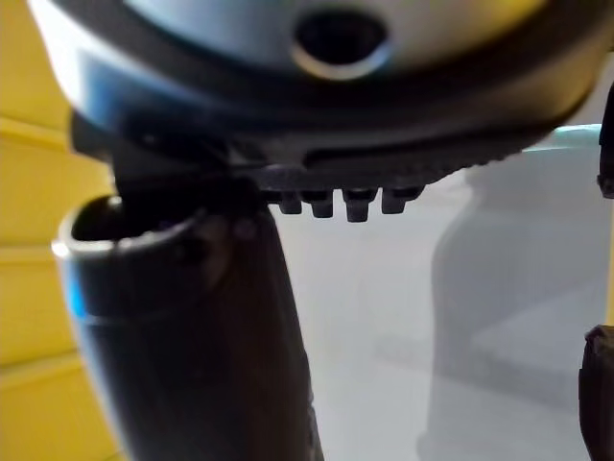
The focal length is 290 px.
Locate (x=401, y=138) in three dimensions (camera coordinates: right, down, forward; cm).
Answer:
(1.9, -2.1, 6.3)

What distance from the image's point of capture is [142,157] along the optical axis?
0.063 metres

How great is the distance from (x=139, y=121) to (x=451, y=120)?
6.5 cm

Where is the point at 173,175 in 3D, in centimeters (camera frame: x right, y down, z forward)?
(-3.1, -1.3, 6.4)

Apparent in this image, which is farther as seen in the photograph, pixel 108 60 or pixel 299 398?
pixel 299 398

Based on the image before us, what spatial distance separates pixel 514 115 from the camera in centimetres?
6.4

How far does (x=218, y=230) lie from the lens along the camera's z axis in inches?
2.25

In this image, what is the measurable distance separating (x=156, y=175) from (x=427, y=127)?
0.059 metres

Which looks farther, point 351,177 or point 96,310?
point 351,177

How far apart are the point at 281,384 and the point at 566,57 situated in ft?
0.304

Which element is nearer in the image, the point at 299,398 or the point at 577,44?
the point at 577,44

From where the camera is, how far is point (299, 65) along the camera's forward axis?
0.055 metres

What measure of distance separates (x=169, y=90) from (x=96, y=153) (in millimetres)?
24

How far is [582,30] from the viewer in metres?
0.053

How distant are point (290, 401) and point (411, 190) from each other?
4.45 inches

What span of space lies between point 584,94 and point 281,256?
0.281ft

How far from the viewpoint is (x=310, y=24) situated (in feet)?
0.171

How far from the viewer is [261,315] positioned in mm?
60

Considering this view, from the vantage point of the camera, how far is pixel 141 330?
0.157 feet

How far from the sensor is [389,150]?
0.065m

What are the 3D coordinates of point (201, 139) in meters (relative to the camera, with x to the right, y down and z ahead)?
(-0.024, -0.020, 0.062)
